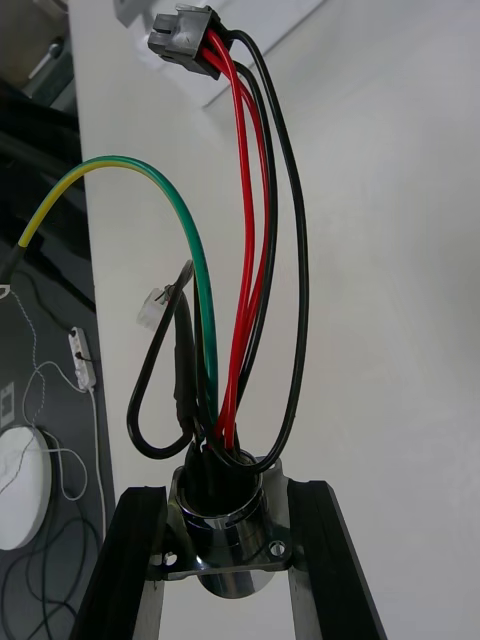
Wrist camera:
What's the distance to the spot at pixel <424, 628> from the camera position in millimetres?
approximately 260 mm
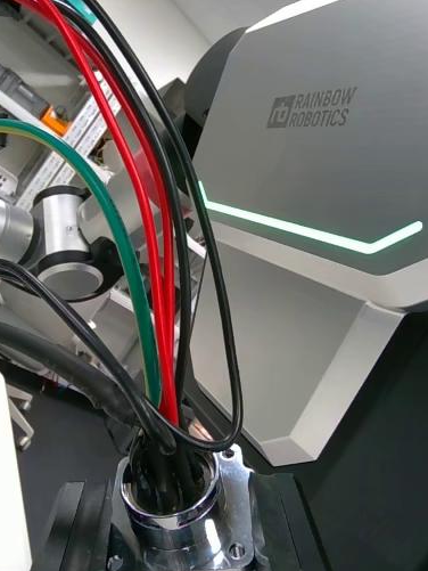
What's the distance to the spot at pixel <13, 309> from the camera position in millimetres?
approximately 2340 mm
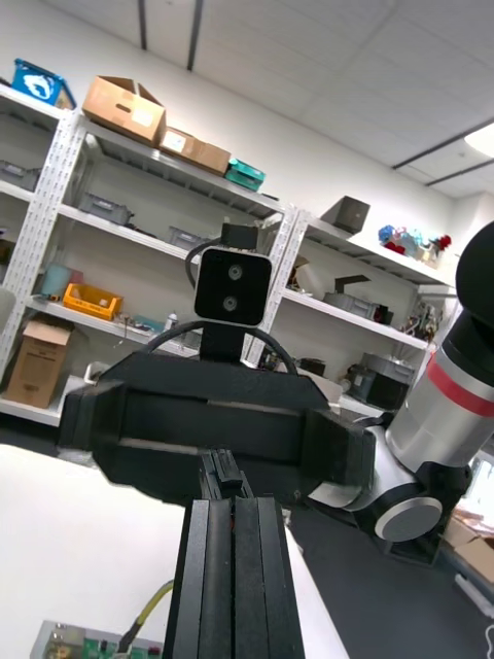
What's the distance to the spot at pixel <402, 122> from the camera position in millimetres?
approximately 2447 mm
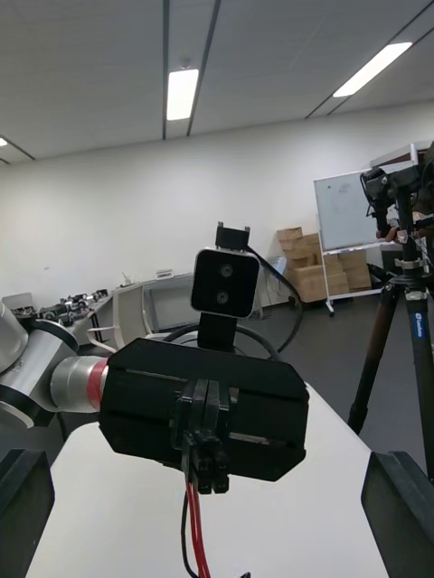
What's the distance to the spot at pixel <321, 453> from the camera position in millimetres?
approximately 731 mm
